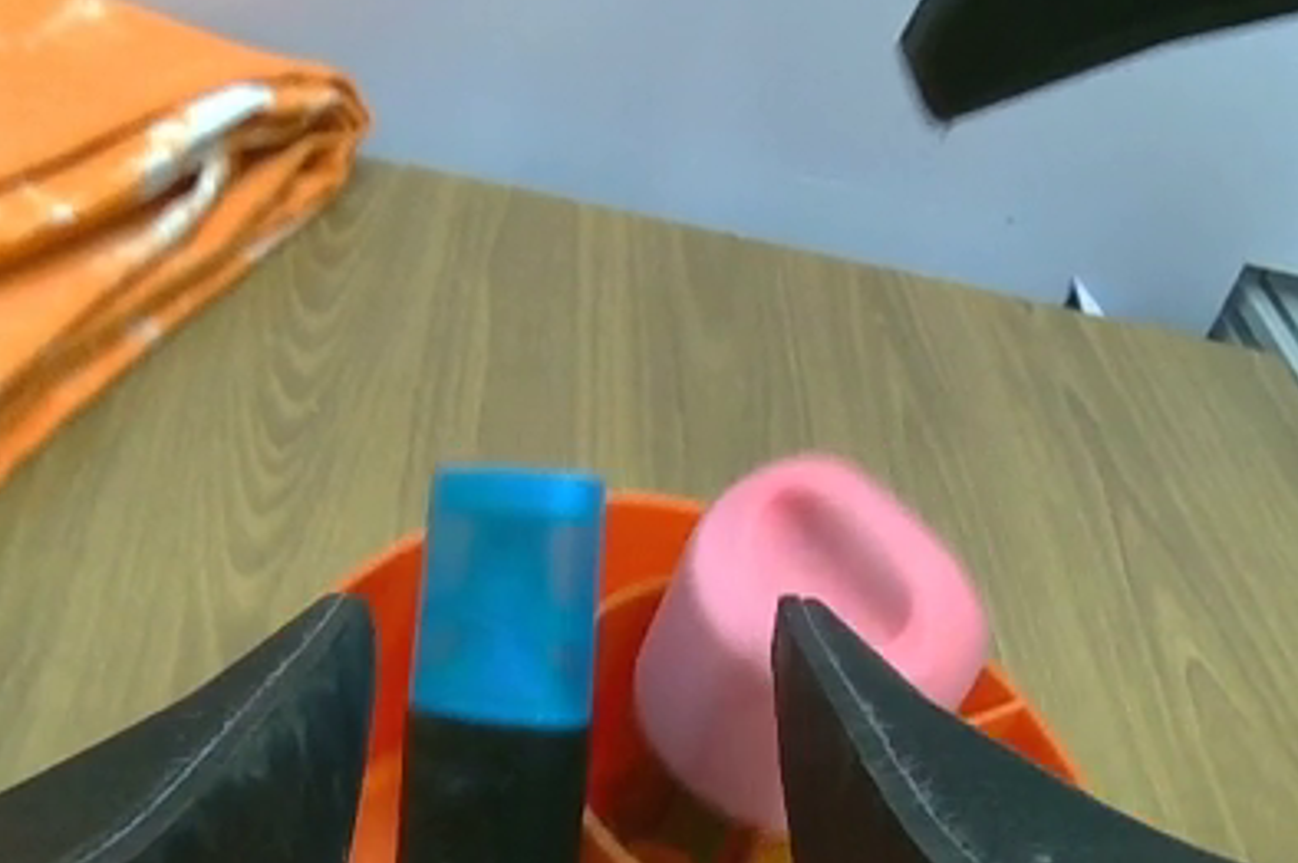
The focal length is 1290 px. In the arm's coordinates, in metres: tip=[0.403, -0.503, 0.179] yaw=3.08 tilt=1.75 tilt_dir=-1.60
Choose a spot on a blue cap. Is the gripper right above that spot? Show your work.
Blue cap: at (512, 545)
Where the gripper would land: (541, 736)
Error right in the picture ≈ -0.008 m
Error up in the picture ≈ 0.018 m
Picture right, in the arm's axes = (cos(yaw), sin(yaw)) = (cos(3.08), sin(3.08)) = (-0.998, 0.062)
Picture up, in the arm's axes = (-sin(yaw), cos(yaw)) = (-0.062, -0.998)
Move = error right × picture right + error up × picture up = -0.008 × (-0.998, 0.062) + 0.018 × (-0.062, -0.998) = (0.007, -0.018) m
Target = tip + move = (0.403, -0.503) + (0.007, -0.018) = (0.410, -0.521) m
Length of the move = √(0.007² + (-0.018)²) = 0.019 m
Lined up (within 0.02 m)? 0.019 < 0.02, so yes
